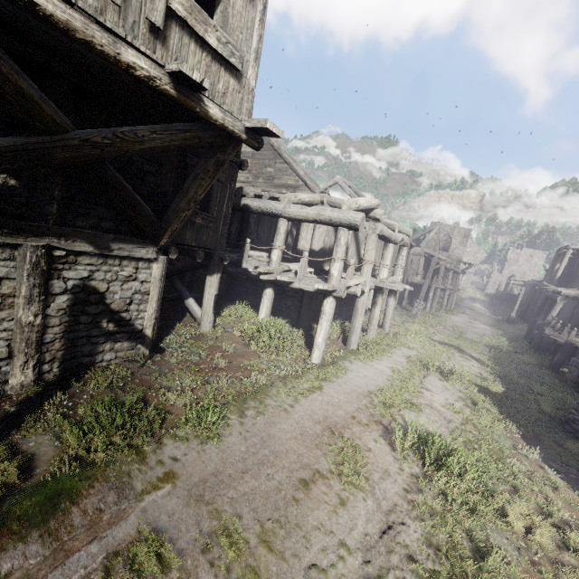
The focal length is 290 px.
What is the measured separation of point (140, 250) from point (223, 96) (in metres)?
3.67

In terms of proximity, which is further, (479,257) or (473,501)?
(479,257)

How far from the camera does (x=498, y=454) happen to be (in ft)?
21.7

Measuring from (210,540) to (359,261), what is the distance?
13959mm

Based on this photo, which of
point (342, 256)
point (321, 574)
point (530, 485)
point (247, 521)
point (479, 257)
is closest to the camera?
point (321, 574)

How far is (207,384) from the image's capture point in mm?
6906

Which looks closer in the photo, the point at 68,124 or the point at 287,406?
the point at 68,124

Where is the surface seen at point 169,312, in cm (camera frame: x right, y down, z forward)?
(-433, 83, 1045)

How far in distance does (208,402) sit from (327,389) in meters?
2.93

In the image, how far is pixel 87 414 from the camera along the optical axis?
4.98 m

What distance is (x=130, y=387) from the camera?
6137 millimetres

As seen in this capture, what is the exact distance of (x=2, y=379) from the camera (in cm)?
520

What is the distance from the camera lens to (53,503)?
3631 mm

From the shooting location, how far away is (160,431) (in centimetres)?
521

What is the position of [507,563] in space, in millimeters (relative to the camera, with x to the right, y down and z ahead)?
(3237, 4055, 4289)

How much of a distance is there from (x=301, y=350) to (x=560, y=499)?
22.1 ft

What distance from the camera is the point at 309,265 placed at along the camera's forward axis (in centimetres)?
1190

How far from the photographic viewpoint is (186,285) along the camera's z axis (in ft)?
41.5

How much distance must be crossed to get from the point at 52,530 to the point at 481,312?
46229 mm

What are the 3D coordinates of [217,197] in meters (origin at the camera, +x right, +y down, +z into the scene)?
(-2.06, -2.63, 8.29)

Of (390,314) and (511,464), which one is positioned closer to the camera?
(511,464)

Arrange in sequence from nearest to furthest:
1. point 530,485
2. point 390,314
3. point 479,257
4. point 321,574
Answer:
point 321,574 → point 530,485 → point 390,314 → point 479,257

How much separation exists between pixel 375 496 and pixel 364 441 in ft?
4.10
